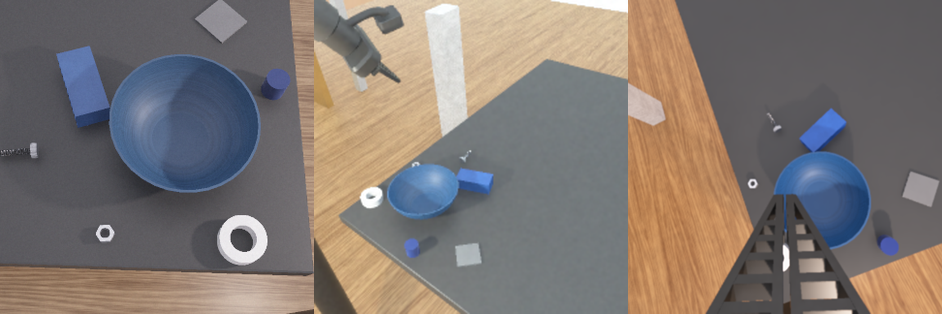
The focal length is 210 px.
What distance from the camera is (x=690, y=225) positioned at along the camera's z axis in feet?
4.946

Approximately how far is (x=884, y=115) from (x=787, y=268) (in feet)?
1.271

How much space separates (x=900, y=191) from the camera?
43.0cm

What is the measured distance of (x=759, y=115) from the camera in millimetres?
526

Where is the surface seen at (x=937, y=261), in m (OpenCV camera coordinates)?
(0.847, 0.583, 1.172)

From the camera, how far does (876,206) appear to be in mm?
434

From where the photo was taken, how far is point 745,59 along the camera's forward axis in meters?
0.566

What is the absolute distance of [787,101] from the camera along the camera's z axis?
51.8 centimetres

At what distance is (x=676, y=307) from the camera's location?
1.415 m

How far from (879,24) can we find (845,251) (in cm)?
52.7

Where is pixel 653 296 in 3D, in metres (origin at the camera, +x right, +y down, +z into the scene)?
(-0.898, 0.950, 1.463)

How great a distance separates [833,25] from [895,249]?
1.722 feet

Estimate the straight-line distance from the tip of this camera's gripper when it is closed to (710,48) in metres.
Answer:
0.618

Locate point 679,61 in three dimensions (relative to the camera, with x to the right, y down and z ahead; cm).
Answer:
(-89.3, -80.4, 181.2)

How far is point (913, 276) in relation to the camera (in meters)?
1.181

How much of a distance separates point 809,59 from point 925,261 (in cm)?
128.5

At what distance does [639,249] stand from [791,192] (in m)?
1.634

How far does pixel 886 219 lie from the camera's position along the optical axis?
16.74 inches

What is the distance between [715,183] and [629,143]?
846 millimetres
